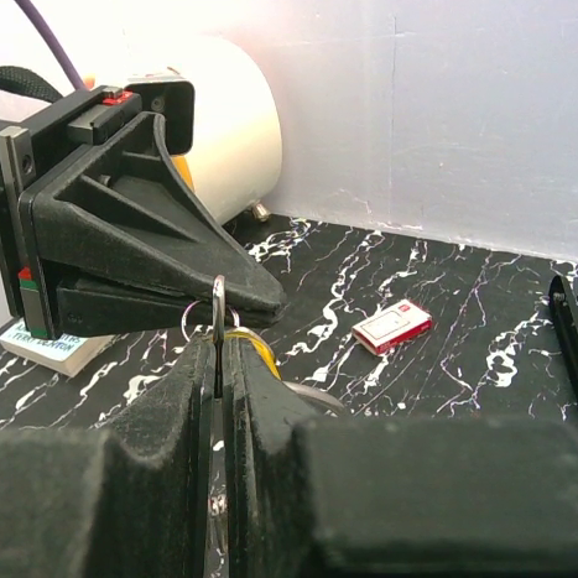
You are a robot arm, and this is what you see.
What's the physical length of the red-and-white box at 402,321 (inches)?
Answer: 2.8 in.
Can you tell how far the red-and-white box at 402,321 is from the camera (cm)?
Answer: 48.4 cm.
